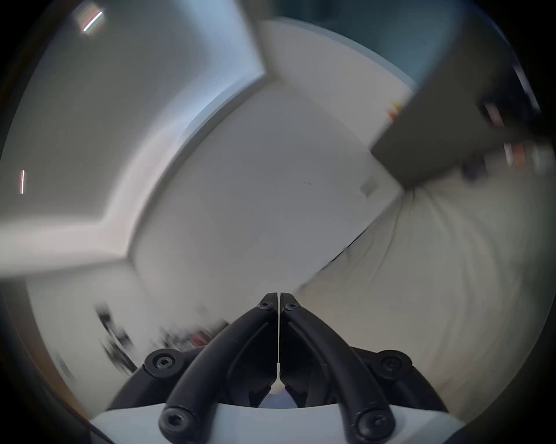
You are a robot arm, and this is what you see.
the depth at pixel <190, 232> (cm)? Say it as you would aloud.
one hundred sixty-seven centimetres
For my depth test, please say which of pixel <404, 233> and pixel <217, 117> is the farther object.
pixel <217, 117>
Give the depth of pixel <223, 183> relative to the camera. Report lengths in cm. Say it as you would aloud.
one hundred fifty-eight centimetres
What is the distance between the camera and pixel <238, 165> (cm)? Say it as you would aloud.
one hundred fifty-five centimetres
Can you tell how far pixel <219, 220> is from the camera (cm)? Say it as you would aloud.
one hundred fifty-nine centimetres
